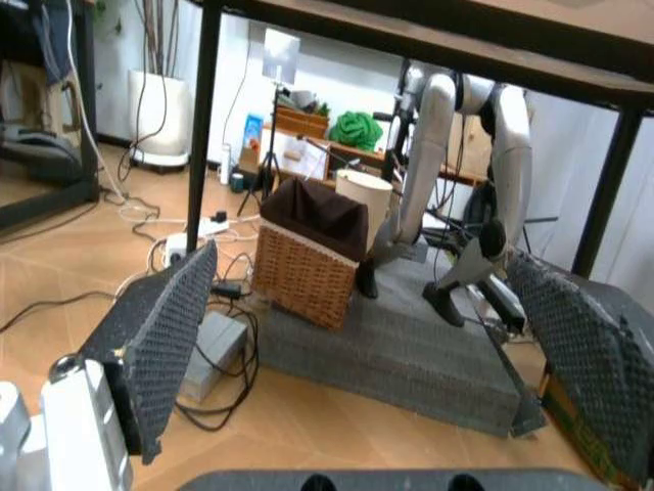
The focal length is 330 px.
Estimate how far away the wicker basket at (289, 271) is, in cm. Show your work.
Physical span ~ 29.3 cm
Opposite edges: (256, 255), (349, 299)
Span in pixels = sqrt((349 - 256)**2 + (299 - 255)**2) = 103 px
Depth = focal length * physical span / span in pixels = 330 * 29.3 / 103 = 93.9 cm
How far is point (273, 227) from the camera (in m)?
0.95
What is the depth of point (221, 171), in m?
2.46
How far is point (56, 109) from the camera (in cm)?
191.5
